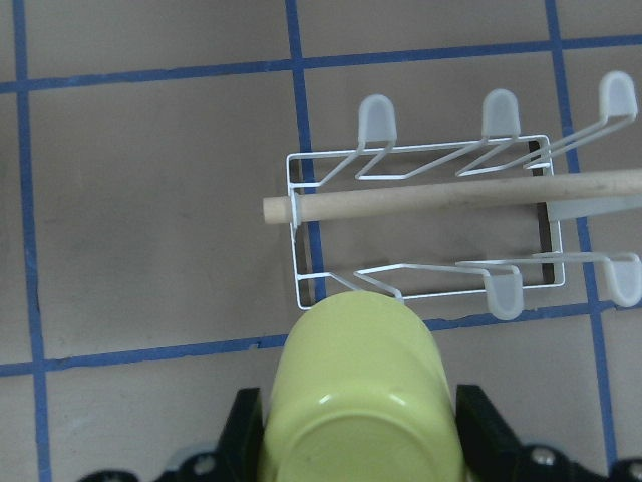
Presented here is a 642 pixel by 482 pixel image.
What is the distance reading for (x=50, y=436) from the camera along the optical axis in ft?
1.26

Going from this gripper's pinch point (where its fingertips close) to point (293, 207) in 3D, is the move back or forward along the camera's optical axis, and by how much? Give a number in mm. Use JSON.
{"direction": "forward", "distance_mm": 63}

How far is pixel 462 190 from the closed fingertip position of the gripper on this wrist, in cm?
12.4

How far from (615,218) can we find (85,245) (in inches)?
18.26

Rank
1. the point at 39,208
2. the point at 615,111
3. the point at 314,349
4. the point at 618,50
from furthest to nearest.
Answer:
the point at 618,50 → the point at 39,208 → the point at 615,111 → the point at 314,349

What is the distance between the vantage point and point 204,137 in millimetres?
401

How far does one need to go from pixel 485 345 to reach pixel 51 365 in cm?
36.8

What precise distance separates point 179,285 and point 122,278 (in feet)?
0.15

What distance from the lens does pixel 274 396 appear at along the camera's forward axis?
15.4 centimetres

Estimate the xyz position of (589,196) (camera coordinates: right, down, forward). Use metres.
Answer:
(0.137, -0.024, 0.238)

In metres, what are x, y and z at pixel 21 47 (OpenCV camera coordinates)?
(-0.257, -0.167, 0.395)

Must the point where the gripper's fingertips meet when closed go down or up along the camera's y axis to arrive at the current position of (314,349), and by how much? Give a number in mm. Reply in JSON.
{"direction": "up", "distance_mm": 21}

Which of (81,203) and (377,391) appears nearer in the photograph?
(377,391)

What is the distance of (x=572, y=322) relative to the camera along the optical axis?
41.1cm

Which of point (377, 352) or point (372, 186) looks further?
point (372, 186)

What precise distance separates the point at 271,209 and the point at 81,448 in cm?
30.2

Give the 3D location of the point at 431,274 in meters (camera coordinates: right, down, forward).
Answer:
(0.095, 0.028, 0.405)

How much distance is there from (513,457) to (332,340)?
0.07 m

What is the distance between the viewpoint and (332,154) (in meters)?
0.40

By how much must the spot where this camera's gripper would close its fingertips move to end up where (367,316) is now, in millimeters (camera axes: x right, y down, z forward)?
(5, -30, 12)

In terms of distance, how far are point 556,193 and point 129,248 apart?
32.5 centimetres

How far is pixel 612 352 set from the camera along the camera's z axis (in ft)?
1.35

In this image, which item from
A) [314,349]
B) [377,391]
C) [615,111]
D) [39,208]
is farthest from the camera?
[39,208]

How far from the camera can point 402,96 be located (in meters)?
0.41

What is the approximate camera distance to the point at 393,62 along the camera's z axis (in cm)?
41.2

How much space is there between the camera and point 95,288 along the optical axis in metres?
0.39

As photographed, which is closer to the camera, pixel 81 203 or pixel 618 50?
pixel 81 203
